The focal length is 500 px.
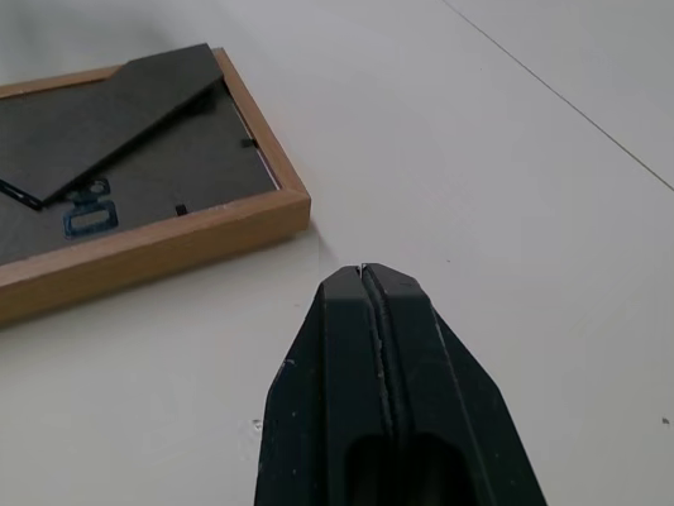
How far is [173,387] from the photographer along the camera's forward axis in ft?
0.553

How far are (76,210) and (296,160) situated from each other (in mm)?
104

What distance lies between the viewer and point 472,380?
68 mm

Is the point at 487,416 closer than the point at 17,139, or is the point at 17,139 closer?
the point at 487,416

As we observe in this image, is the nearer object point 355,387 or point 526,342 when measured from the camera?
point 355,387

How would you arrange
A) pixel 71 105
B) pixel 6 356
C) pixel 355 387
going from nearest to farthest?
pixel 355 387
pixel 6 356
pixel 71 105

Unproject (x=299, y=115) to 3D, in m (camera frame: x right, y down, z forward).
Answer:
(-0.020, -0.073, 0.262)

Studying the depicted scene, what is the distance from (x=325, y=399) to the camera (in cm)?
6.2

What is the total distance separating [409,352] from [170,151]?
6.76 inches

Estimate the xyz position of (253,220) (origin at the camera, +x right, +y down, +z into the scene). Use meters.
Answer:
(-0.032, -0.012, 0.191)

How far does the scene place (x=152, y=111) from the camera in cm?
21.3

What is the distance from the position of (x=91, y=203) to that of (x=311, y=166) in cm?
10.2

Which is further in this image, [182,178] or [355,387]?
[182,178]

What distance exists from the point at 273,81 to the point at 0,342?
186 millimetres

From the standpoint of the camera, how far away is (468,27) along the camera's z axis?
1.088ft

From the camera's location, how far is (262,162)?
0.210m

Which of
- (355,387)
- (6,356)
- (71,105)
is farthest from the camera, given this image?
(71,105)

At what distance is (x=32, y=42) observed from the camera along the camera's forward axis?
278 mm

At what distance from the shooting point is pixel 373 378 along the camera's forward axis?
6.5 centimetres

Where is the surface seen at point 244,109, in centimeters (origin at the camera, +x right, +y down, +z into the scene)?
(-4.3, -6.7, 22.8)

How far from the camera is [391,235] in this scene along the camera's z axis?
0.220 meters

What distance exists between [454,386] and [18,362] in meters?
0.162
